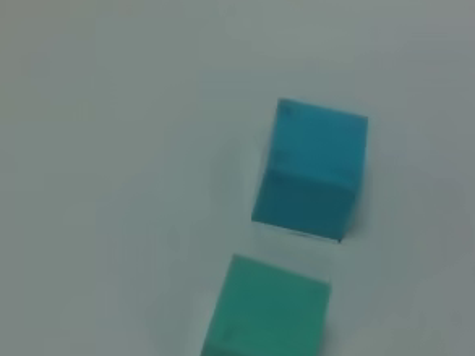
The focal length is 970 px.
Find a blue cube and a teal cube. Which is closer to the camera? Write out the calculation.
Blue cube: at (315, 162), depth ≈ 40.7 cm
Teal cube: at (263, 332), depth ≈ 35.8 cm
Comparison: 35.8 < 40.7
Answer: teal cube
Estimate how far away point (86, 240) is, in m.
0.416
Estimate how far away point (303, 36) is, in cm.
51.3
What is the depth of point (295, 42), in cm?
50.9
